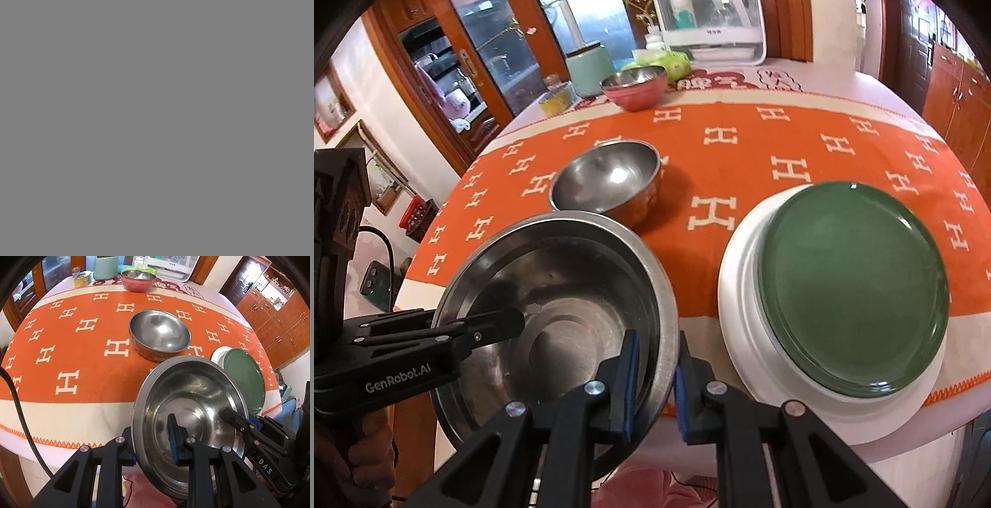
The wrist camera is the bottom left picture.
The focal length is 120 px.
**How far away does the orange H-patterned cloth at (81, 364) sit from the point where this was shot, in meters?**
About 0.186 m from the camera.

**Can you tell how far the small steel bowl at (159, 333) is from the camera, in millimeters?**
It's 202 mm away.

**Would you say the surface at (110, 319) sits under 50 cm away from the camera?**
Yes.

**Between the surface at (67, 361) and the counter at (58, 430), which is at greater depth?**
The farther one is the surface at (67, 361).

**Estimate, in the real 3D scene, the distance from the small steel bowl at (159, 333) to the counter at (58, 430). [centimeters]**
24.5 cm

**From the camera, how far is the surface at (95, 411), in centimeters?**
About 16.8 cm from the camera.

